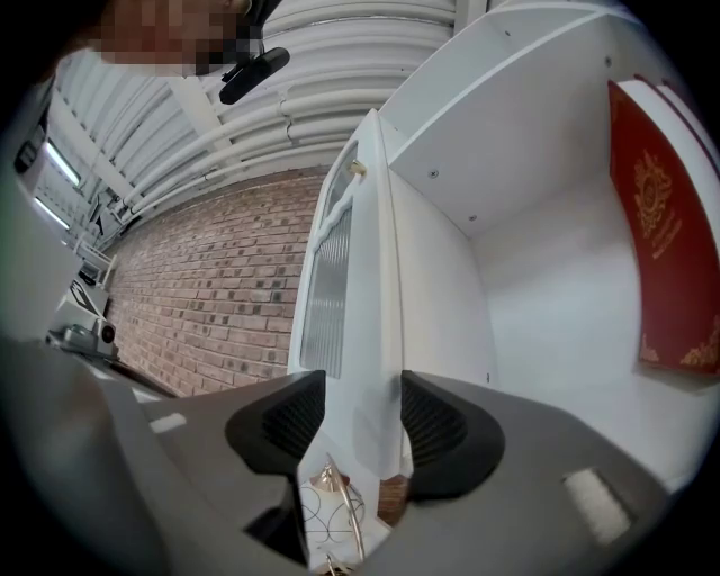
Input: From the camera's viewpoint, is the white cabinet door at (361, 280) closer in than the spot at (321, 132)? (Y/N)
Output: Y.
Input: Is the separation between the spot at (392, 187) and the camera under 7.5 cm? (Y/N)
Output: N.
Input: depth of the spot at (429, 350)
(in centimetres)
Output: 13.1 cm.
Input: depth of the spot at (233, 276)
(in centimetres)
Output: 71.6 cm.
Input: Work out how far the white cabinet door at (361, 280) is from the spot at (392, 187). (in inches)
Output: 5.0 in.
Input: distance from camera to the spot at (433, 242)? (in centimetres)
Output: 19.7 cm.
